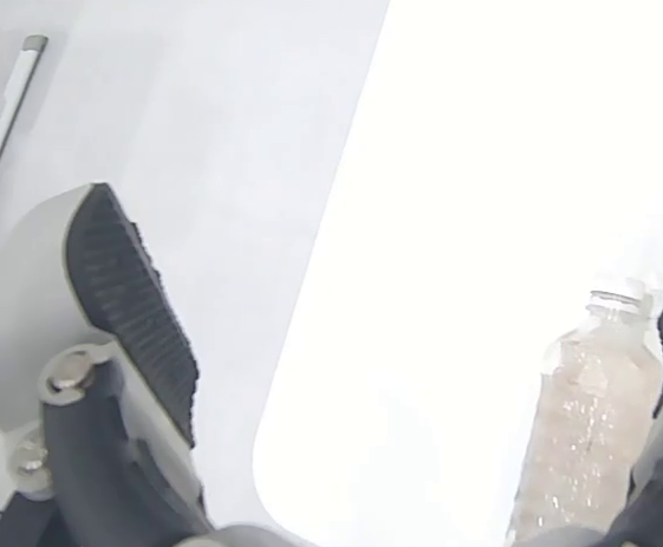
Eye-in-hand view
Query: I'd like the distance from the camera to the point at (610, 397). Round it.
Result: Approx. 32 centimetres.
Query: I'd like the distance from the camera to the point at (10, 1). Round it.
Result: Approx. 179 centimetres.
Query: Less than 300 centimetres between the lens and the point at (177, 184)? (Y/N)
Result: Y.
